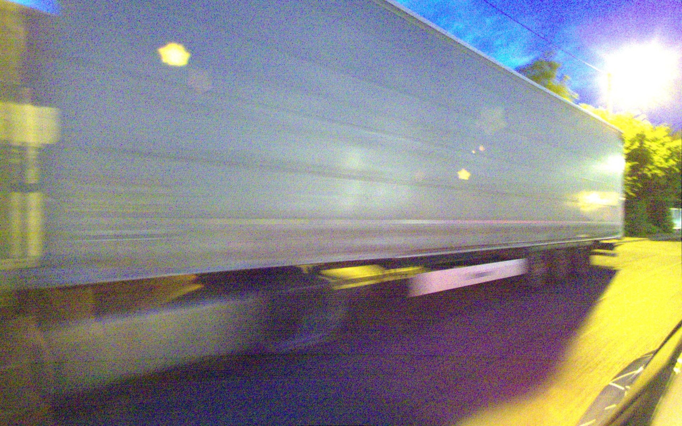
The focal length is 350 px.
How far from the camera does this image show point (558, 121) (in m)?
7.63

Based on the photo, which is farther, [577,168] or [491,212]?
[577,168]

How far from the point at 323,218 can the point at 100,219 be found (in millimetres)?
1905

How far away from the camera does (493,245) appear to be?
579 centimetres

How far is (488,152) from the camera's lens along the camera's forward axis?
5.67 meters

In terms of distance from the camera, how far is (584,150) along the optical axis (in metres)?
8.45

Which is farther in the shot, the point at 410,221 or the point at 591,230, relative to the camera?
the point at 591,230

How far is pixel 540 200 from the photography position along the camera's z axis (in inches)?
272

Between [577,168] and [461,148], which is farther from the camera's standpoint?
[577,168]

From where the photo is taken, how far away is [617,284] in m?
7.55

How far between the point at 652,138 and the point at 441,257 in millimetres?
26862

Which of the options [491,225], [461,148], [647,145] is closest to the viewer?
[461,148]

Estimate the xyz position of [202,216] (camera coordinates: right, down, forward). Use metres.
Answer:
(-1.07, 0.06, 2.82)

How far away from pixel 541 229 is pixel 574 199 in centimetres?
185

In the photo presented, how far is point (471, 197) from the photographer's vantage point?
535cm

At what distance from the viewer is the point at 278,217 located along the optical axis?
3.26m

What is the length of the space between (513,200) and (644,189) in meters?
22.9

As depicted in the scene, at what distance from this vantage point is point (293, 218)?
11.0ft

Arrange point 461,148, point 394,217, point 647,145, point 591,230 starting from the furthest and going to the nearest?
point 647,145 → point 591,230 → point 461,148 → point 394,217

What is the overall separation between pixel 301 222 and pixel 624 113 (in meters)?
27.8

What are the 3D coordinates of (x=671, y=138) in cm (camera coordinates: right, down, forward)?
(2287, -460, 2403)

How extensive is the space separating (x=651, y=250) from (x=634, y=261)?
444 centimetres

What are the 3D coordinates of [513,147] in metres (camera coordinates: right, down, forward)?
(3.12, -1.04, 6.21)
